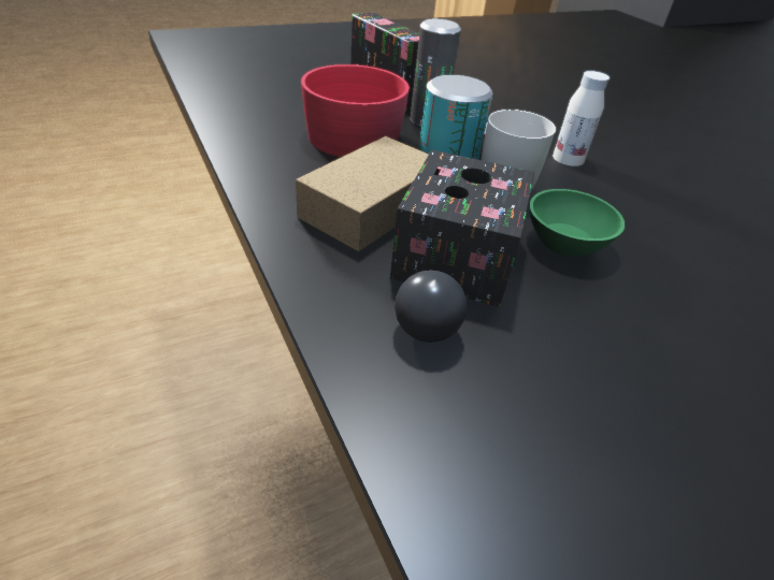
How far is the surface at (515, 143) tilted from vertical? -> 0 deg
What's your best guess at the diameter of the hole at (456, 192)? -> 2 cm
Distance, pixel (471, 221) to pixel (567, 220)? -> 19 cm
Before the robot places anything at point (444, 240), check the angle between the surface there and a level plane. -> 90 deg
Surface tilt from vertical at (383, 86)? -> 4 deg
